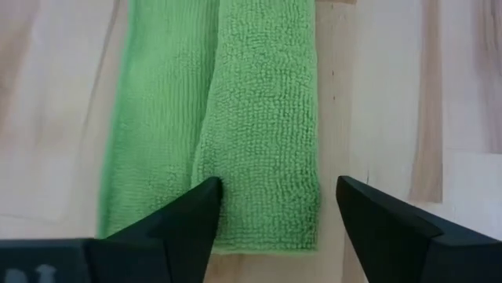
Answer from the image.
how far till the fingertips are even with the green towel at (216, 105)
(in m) ~0.019 meters
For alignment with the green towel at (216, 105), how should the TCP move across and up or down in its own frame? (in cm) 2.7 centimeters to the left / 3.2 centimeters up
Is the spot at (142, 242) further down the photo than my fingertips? yes
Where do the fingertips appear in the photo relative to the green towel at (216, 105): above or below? below
